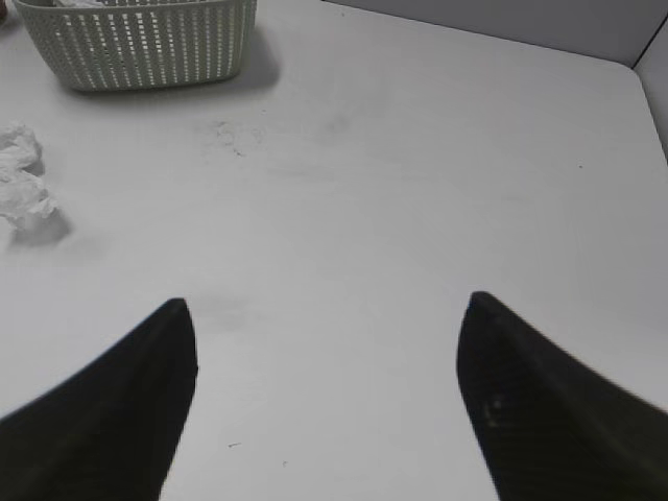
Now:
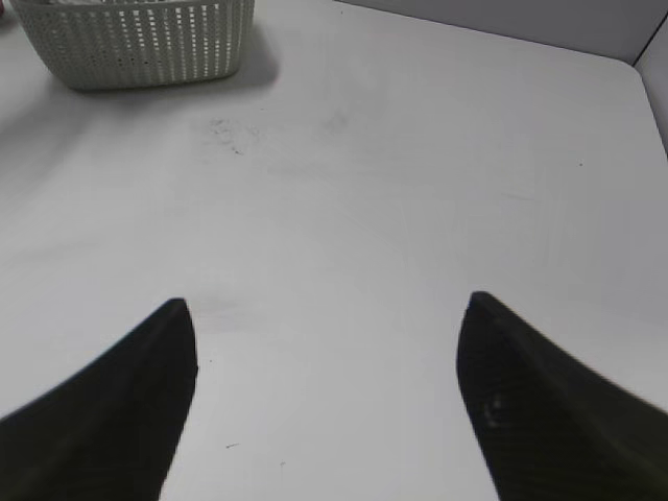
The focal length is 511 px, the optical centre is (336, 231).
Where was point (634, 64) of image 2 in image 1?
[633, 66]
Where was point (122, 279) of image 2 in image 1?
[125, 279]
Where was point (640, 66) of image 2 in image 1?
[639, 69]
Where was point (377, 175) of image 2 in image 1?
[378, 177]
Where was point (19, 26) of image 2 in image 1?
[23, 28]
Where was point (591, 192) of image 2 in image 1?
[591, 194]
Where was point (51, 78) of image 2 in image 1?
[54, 80]
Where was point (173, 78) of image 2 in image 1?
[176, 80]
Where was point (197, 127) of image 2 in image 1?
[199, 129]
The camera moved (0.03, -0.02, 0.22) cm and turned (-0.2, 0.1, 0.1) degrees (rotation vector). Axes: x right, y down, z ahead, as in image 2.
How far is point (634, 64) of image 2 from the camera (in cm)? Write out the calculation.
In image 1: (633, 66)
Lens distortion: small
Without the rotation = (633, 66) rotated by (0.2, -0.1, -0.1) degrees = (632, 64)
Shift in x = 632 - 634 = -2 px, too small to triangulate
Depth by eye ~ 61.3 cm
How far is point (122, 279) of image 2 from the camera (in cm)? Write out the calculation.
In image 1: (125, 279)
Lens distortion: small
Without the rotation = (125, 279) rotated by (0.2, -0.1, -0.1) degrees = (124, 278)
Shift in x = 124 - 122 = 2 px, too small to triangulate
Depth by eye ~ 36.5 cm
